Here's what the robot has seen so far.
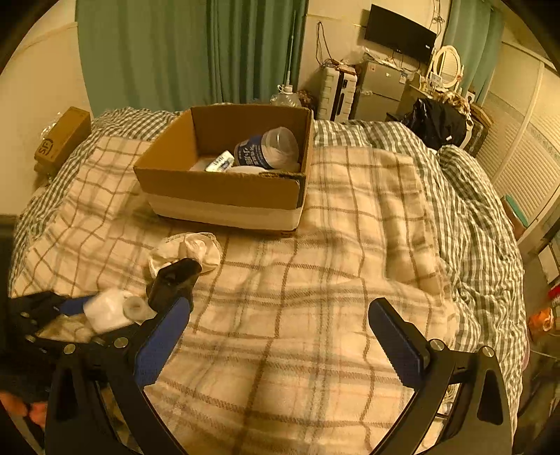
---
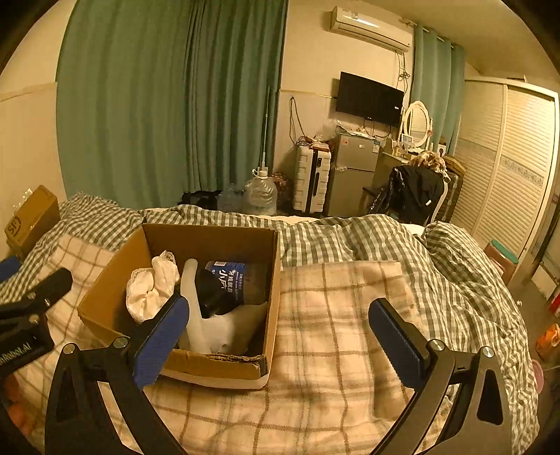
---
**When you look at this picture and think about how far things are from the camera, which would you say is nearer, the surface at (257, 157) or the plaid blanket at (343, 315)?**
The plaid blanket at (343, 315)

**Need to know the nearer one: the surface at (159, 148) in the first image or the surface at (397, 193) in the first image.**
The surface at (159, 148) in the first image

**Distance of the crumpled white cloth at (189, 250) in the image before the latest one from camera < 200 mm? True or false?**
False

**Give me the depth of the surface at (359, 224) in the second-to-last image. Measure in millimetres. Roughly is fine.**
296 mm

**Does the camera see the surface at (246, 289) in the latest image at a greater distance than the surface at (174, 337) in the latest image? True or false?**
True

